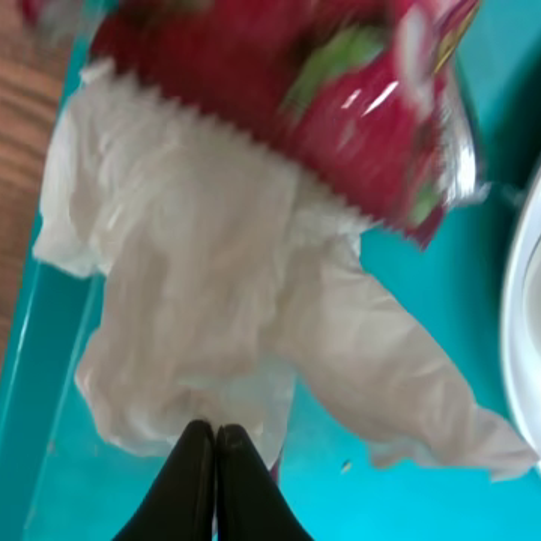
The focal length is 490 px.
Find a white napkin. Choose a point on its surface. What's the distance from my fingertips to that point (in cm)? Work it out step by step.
Where the fingertips would meet: pixel (212, 444), depth ≈ 9.5 cm
White napkin: pixel (247, 305), depth ≈ 10.6 cm
Forward = object depth − fingertip depth = 10.6 − 9.5 = 1.1 cm
Right of the fingertips ≈ 0.7 cm
Down from the fingertips ≈ -2.6 cm
Distance = √(forward² + right² + down²) = √(1.1² + 0.7² + (-2.6)²) = 2.9 cm
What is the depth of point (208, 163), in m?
0.106
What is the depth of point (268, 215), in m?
0.105
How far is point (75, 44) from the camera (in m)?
0.124
